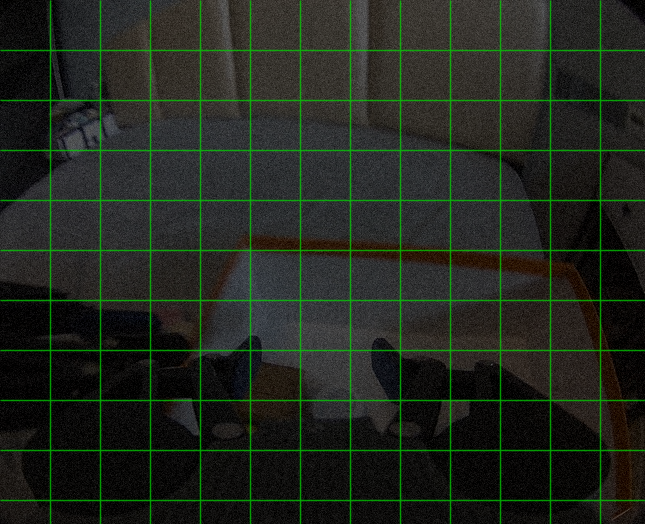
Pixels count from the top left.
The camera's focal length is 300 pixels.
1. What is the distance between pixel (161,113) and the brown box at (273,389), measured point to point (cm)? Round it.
140
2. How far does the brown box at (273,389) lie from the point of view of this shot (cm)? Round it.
21
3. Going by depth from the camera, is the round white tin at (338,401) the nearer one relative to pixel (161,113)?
yep
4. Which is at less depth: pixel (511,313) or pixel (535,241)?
pixel (511,313)
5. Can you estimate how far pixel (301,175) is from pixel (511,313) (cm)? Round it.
47
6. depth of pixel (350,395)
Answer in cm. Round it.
22
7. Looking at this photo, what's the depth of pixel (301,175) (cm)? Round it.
59
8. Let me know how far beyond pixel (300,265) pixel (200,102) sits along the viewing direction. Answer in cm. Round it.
75
